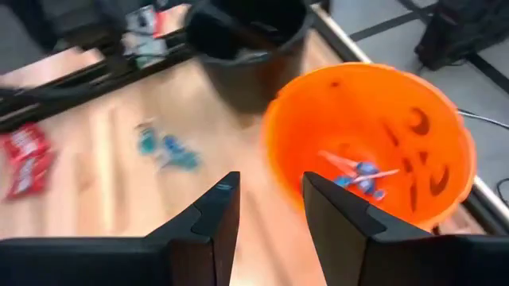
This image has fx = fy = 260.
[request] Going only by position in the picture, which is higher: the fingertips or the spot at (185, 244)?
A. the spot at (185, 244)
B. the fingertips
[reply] B
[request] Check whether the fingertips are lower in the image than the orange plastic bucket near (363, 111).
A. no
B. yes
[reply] B
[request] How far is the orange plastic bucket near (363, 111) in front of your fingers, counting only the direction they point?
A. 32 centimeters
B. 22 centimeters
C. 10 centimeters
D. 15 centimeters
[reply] B
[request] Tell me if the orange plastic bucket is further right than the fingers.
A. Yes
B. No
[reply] A
